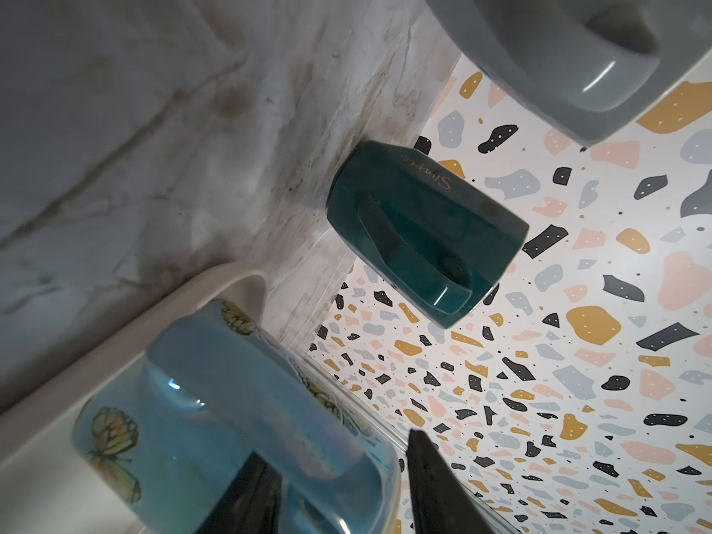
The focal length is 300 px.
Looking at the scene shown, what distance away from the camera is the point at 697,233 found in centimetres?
31.5

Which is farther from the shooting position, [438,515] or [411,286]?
[411,286]

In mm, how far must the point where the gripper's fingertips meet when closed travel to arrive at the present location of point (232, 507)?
38

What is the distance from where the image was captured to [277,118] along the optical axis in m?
0.11

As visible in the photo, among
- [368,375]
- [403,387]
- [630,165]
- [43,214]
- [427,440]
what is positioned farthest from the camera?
[368,375]

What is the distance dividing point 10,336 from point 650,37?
185 mm

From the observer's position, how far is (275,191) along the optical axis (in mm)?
140

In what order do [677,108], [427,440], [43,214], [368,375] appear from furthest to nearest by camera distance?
[368,375], [677,108], [427,440], [43,214]

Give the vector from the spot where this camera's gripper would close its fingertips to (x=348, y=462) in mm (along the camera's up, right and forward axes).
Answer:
(5, 1, -12)

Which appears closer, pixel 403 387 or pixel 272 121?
pixel 272 121

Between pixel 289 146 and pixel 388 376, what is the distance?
0.69 metres

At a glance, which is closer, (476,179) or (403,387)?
(476,179)

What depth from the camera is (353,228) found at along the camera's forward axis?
7.64 inches

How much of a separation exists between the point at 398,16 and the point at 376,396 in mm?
818

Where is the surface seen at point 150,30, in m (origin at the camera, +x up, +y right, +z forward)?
(0.044, -0.041, 0.061)

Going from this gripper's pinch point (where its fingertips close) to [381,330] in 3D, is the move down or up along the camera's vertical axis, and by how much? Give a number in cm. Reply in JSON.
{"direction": "down", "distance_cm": 7.8}

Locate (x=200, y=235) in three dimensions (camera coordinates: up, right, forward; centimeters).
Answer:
(1.1, -5.8, 11.0)

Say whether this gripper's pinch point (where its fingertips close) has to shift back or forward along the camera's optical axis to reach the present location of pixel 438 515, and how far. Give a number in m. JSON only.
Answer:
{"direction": "back", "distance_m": 0.030}

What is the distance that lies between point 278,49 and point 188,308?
8.5 cm

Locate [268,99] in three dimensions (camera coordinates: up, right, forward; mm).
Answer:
(52, -29, 102)

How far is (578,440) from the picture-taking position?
55.0 cm

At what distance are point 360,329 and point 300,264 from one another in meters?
0.47

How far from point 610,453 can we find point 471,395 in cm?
23.7

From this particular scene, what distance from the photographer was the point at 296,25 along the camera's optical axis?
0.09 metres

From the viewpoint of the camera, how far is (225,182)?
106mm

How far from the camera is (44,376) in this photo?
84 millimetres

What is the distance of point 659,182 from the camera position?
1.011ft
